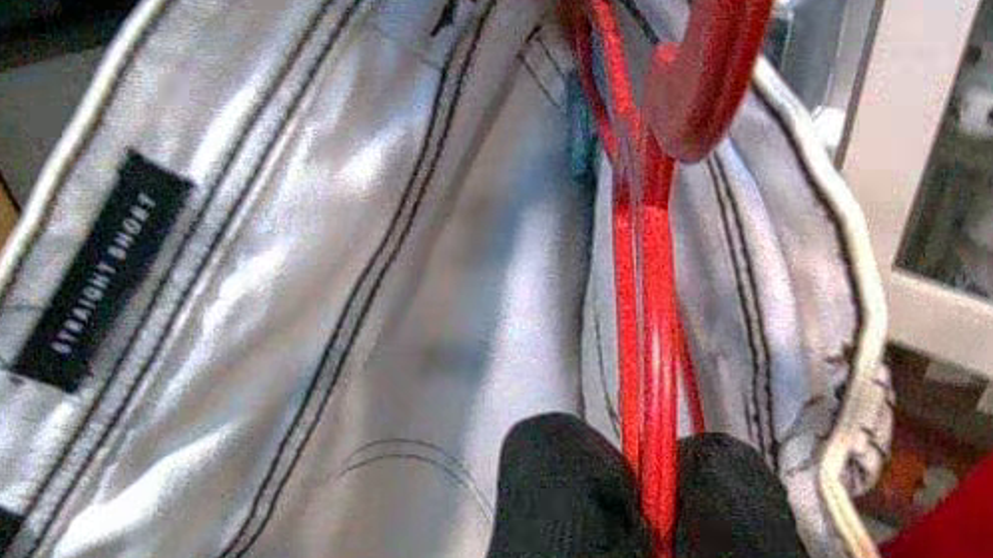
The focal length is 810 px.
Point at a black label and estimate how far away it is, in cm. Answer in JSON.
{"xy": [108, 268], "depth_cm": 14.2}
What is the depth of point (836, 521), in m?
0.088
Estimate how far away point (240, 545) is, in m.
0.182
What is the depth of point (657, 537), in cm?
8.0
